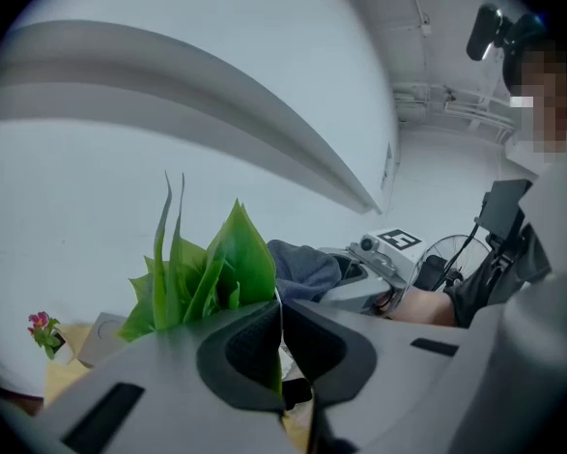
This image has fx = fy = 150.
Now determine: the spot at <299, 264> or the spot at <335, 254>, which is farther from the camera?

The spot at <335, 254>

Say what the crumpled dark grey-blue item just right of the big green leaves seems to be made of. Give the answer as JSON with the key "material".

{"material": "fabric"}

Depth order question: does the spot at <378, 119> come after the leaf at pixel <251, 265> going away from the camera?

Yes

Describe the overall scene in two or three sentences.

A wide-angle view past a gripper's dark jaws shows a room with white walls, with bright green leaves rising just behind the jaws and a small plant with pinkish-red flowers off to the left. On the right, a person in dark clothing is partly visible near a device bearing a black-and-white square marker. A spoked wheel stands in the background.

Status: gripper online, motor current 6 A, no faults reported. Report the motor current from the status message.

6 A

Relative to the camera, is the spot at <391, 169> farther off than the spot at <179, 188>?

Yes

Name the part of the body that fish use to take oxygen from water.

Fish use their gills to take oxygen from water.

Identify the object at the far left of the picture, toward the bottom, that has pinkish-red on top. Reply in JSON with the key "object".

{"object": "small potted plant with pinkish-red flowers"}

